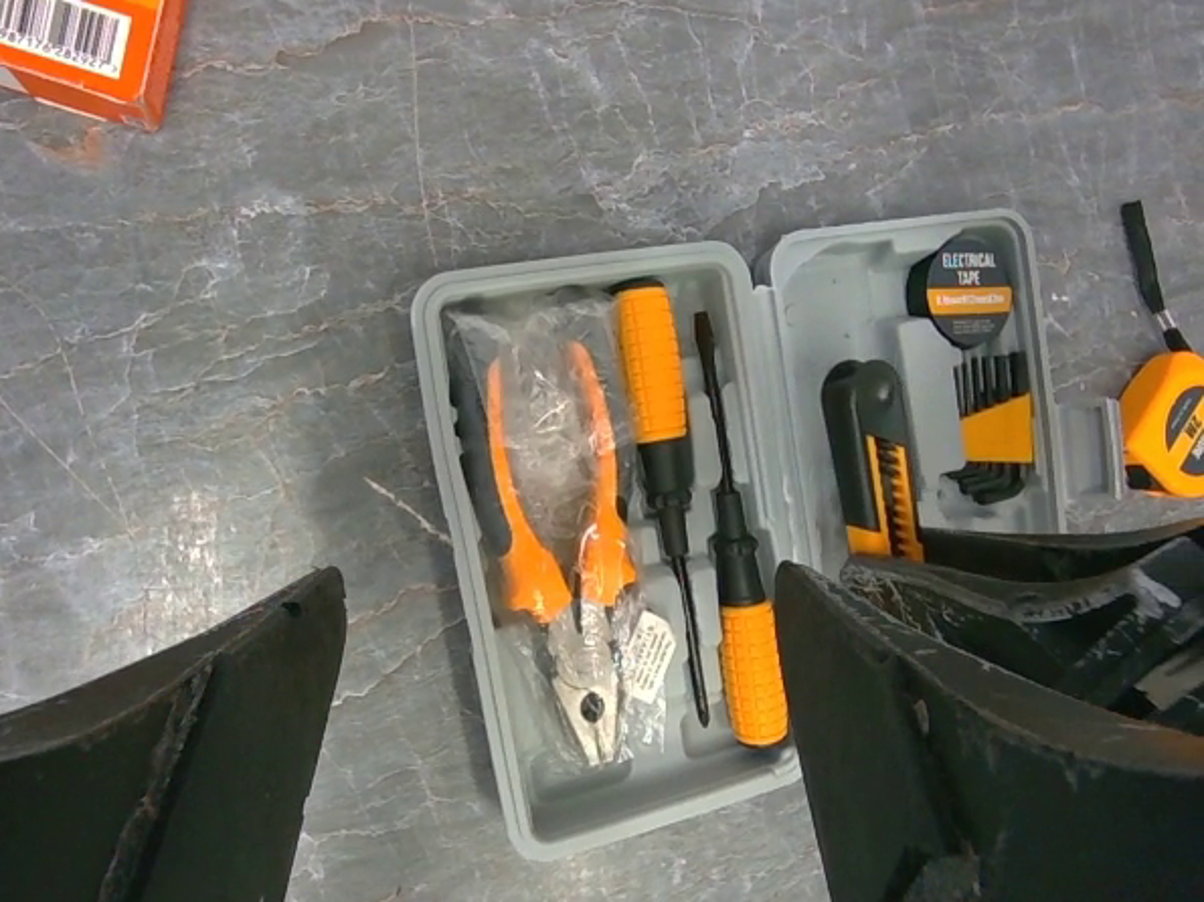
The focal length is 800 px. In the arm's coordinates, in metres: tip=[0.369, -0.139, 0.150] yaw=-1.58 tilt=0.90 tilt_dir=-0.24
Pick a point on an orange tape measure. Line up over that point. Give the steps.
Orange tape measure: pixel (1168, 415)
Spot straight below the gripper: (465, 549)
Offset right in the picture ~ 0.310 m
Offset up in the picture ~ 0.052 m
Picture right, in the arm's axes = (cos(yaw), sin(yaw)) = (cos(-1.58), sin(-1.58)) = (-0.009, -1.000)
Picture up, in the arm's axes = (-sin(yaw), cos(yaw)) = (1.000, -0.009)
Move = offset right * picture right + offset up * picture up = 0.310 * (-0.009, -1.000) + 0.052 * (1.000, -0.009) = (0.049, -0.310) m
New position = tip + move = (0.369, -0.139) + (0.049, -0.310) = (0.418, -0.449) m
Length of the move = sqrt(0.049**2 + (-0.310)**2) = 0.314 m
Already lined up (within 0.02 m)? 0.314 >= 0.02, so no
